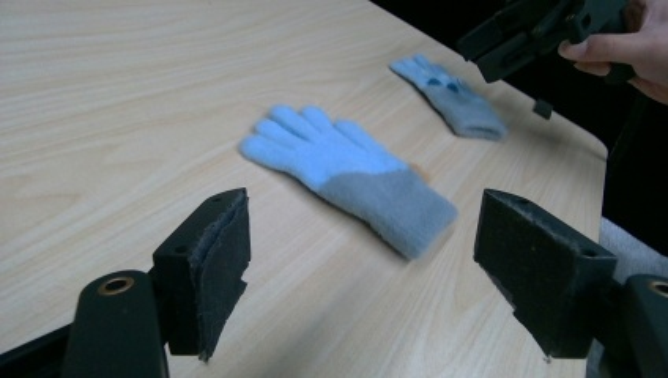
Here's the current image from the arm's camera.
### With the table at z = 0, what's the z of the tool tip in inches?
2.5 inches

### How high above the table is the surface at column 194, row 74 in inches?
0.0 inches

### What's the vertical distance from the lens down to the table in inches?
5.6 inches

